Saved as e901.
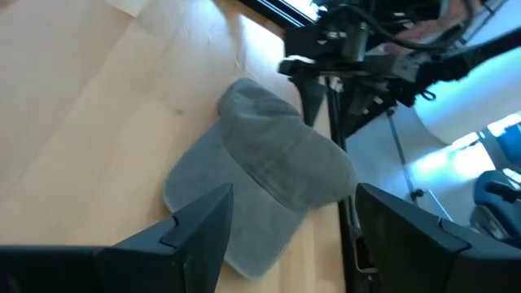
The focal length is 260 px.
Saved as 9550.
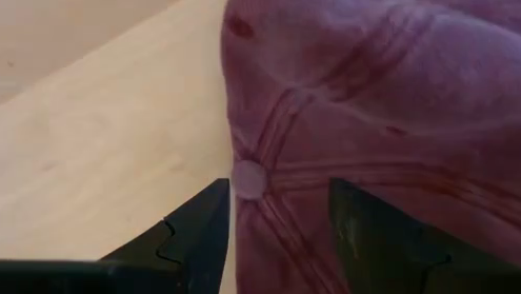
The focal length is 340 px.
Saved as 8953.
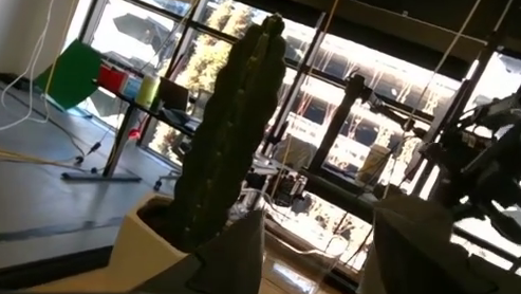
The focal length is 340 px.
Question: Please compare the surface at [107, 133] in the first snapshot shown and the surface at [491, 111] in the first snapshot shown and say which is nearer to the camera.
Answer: the surface at [107, 133] in the first snapshot shown

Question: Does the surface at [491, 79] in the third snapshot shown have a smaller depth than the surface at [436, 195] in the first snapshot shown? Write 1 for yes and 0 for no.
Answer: 0

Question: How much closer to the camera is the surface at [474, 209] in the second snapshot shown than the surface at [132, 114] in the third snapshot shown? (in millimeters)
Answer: 2792 millimetres

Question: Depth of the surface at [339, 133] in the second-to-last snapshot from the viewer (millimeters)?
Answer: about 145 millimetres

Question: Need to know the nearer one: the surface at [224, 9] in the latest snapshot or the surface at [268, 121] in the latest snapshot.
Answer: the surface at [268, 121] in the latest snapshot

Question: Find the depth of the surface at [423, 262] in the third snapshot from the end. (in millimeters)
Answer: about 58 millimetres

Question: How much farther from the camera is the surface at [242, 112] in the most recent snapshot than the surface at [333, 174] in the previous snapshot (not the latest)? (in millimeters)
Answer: 183 millimetres

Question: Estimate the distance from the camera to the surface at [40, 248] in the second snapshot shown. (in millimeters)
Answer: about 170 millimetres

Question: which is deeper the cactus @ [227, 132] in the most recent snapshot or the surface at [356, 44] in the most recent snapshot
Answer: the surface at [356, 44] in the most recent snapshot

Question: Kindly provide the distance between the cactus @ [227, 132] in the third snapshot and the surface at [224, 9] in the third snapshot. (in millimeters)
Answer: about 3841 millimetres

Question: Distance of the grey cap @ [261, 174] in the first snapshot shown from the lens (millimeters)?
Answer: about 251 millimetres

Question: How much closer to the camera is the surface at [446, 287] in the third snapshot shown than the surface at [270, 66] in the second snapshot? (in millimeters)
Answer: 60 millimetres

